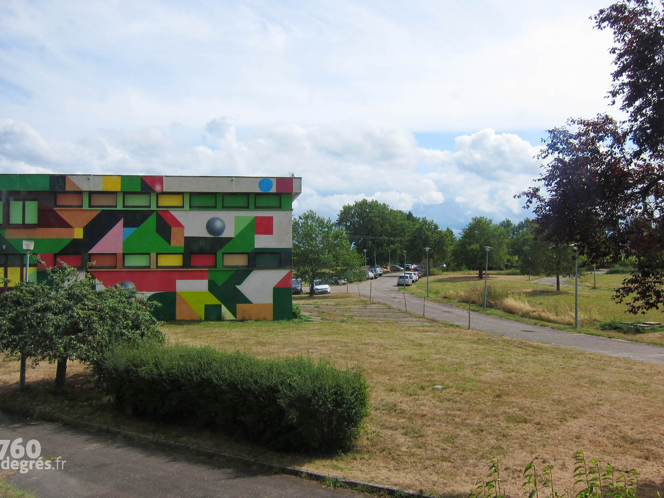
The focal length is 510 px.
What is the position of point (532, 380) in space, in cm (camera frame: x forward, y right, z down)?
(1325, 527, 347)

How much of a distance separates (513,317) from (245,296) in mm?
18501

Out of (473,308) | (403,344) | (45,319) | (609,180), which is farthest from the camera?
(473,308)

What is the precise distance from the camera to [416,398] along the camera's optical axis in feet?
37.2

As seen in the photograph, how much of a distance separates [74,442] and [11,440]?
1.05 m

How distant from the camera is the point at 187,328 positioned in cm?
2308

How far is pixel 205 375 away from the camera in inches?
346

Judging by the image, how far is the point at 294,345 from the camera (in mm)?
18619

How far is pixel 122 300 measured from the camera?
11886mm

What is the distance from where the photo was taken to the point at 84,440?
29.2 feet

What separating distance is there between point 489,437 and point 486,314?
2840cm

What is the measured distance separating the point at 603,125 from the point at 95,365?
33.2 feet

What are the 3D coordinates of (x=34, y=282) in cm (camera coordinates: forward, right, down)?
(1128, -649, 73)

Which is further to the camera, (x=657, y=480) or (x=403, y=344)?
(x=403, y=344)

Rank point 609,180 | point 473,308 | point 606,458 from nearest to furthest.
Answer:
point 609,180 < point 606,458 < point 473,308

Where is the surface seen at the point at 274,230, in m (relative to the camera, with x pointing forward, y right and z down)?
(26.40, -2.98, -0.96)

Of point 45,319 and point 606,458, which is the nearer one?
point 606,458

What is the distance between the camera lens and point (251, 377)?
833cm

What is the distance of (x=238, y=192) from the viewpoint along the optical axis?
26.2 m

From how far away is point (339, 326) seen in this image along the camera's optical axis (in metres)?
25.6

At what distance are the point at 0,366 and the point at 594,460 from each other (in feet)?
49.4

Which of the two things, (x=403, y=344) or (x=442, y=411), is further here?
(x=403, y=344)

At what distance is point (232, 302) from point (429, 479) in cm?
1984
